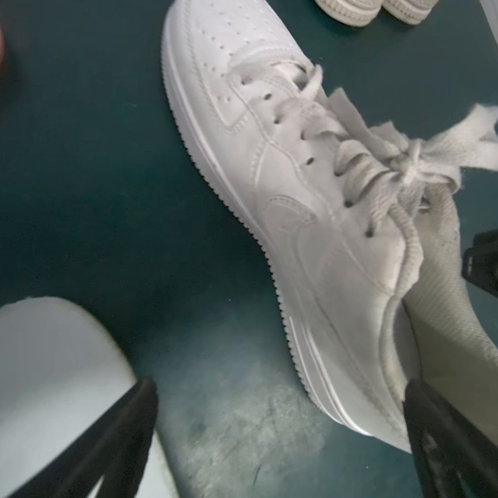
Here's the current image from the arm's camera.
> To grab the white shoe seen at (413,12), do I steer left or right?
Right.
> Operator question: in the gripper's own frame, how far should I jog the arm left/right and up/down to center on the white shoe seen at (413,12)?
Right: 12.5 cm, up: 14.8 cm.
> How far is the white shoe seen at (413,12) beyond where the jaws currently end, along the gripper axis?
27.1 cm.
